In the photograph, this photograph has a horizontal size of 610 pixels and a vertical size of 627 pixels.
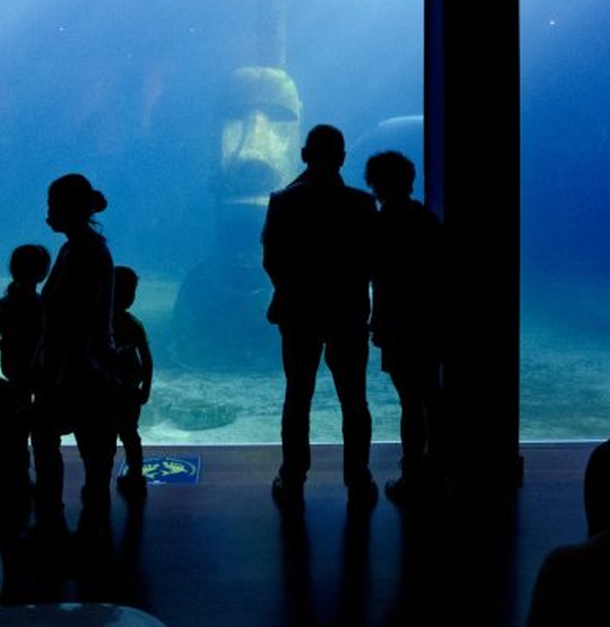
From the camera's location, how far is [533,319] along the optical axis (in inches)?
2422

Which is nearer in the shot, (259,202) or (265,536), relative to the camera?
(265,536)

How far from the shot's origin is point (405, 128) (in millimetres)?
25221

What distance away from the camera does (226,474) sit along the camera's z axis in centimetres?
508

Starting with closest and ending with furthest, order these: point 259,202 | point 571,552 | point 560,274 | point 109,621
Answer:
point 571,552 → point 109,621 → point 259,202 → point 560,274

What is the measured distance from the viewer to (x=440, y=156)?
5382mm

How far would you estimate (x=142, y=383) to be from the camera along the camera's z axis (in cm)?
453

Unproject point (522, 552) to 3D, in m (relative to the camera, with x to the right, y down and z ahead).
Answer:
(0.89, 0.97, 4.12)

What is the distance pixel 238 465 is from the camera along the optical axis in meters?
5.26

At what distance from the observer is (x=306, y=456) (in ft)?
15.3

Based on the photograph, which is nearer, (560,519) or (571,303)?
(560,519)

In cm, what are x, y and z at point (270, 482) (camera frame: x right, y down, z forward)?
(-18, 85, 497)

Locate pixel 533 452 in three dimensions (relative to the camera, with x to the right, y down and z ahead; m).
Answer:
(1.29, 0.78, 5.62)

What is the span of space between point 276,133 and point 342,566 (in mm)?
20831

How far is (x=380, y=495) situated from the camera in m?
4.78

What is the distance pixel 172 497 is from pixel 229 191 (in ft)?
63.3

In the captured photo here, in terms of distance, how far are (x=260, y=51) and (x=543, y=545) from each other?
81.2 feet

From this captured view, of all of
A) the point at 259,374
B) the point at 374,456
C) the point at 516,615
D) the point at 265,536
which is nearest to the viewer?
the point at 516,615

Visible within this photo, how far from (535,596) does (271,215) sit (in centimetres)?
292

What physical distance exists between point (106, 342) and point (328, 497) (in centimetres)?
152

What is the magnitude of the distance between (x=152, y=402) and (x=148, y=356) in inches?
784

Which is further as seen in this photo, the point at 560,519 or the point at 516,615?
the point at 560,519

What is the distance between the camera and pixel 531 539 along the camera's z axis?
14.0ft
